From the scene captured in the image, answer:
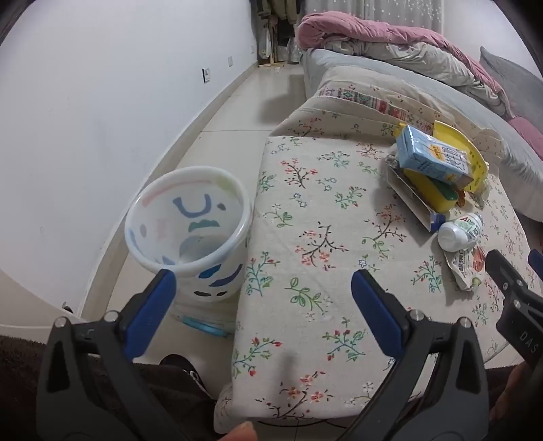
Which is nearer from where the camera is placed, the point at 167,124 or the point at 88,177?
the point at 88,177

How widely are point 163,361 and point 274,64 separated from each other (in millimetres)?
2890

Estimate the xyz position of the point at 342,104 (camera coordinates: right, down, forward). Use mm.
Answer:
(134, -184, 298)

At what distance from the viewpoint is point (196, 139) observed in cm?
98.9

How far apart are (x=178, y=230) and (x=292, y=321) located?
12.24 inches

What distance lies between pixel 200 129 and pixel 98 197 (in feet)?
2.33

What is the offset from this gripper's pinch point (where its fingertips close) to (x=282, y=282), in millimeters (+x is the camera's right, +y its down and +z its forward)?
(19, 30, 57)

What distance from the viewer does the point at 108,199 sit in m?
0.50

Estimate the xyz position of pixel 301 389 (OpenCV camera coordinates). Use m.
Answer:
(0.032, 0.145, 0.123)

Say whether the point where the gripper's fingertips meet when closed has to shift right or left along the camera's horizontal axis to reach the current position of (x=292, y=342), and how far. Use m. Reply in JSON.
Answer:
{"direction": "right", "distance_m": 0.026}

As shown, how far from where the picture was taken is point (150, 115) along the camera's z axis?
0.63 m

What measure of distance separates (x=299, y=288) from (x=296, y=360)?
6.8 cm

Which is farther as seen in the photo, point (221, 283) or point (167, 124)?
point (167, 124)

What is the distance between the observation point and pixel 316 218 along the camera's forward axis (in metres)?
0.23

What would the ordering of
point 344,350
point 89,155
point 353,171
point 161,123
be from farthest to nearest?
point 161,123 → point 89,155 → point 353,171 → point 344,350

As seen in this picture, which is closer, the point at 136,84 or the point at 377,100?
the point at 377,100

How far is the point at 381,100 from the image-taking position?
282 millimetres

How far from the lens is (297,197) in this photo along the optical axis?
253mm

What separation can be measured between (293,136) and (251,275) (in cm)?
24.9

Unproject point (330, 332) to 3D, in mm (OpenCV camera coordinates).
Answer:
(59, 104, 154)

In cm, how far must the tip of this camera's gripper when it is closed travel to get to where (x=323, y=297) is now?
8.3

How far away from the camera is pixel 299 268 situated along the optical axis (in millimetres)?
195

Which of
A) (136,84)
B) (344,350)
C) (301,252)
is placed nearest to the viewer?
(344,350)

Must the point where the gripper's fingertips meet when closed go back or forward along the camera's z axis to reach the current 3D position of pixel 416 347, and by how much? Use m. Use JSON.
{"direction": "back", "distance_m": 0.087}

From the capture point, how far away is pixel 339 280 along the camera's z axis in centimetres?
18.4

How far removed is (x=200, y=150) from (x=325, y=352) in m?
0.95

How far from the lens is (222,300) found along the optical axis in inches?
14.47
